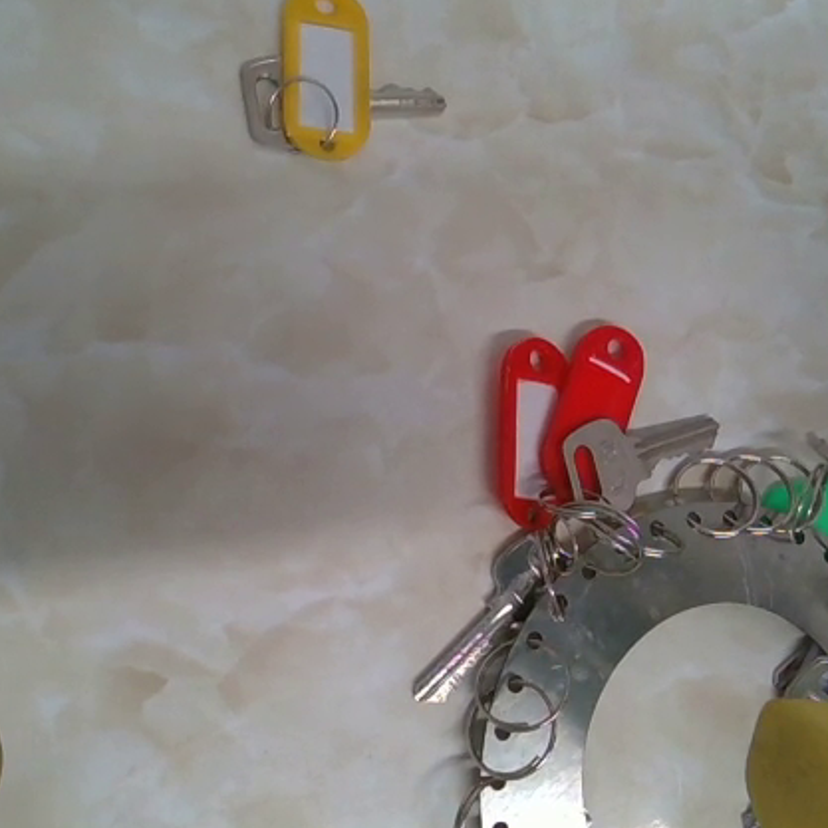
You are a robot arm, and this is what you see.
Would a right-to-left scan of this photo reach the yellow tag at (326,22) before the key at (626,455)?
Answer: no
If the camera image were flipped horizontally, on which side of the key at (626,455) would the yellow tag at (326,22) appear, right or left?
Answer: right
